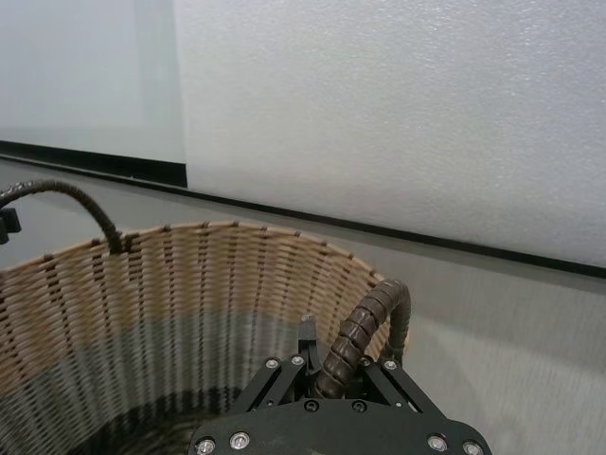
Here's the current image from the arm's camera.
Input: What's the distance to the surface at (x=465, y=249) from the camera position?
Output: 0.439m
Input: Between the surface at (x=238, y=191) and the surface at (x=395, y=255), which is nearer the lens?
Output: The surface at (x=395, y=255)
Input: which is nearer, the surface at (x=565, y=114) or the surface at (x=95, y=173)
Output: The surface at (x=565, y=114)
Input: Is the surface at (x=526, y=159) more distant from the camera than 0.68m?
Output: No
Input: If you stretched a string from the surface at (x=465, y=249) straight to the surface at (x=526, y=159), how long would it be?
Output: 0.118m
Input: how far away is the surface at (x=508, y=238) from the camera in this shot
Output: 0.415m
